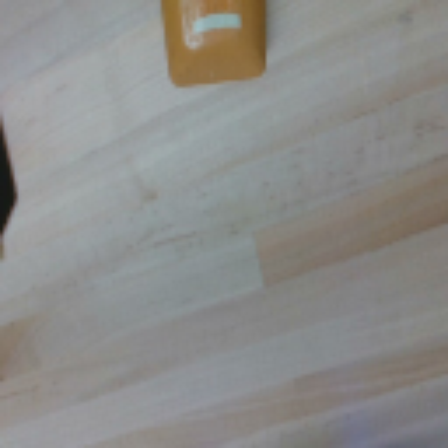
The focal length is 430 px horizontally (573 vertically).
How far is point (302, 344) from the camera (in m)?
0.303
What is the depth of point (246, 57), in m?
0.194
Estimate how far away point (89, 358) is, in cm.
30.6
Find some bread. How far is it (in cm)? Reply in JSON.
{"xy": [218, 40], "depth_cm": 18.7}
